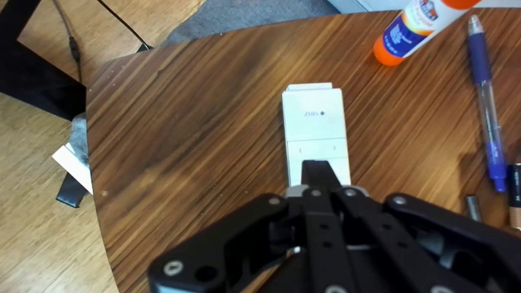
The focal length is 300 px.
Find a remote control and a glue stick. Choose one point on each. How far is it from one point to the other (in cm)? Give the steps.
Remote control: at (316, 130), depth ≈ 21.2 cm
Glue stick: at (406, 34), depth ≈ 19.5 cm
Gap in the image plane ≈ 8.3 cm
Depth gap = 21.2 − 19.5 = 1.7 cm
Distance = √(gap in the image plane² + depth gap²) = √(8.3² + 1.7²) = 8.5 cm
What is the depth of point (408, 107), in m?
0.234
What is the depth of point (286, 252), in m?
0.126
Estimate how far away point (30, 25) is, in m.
1.194
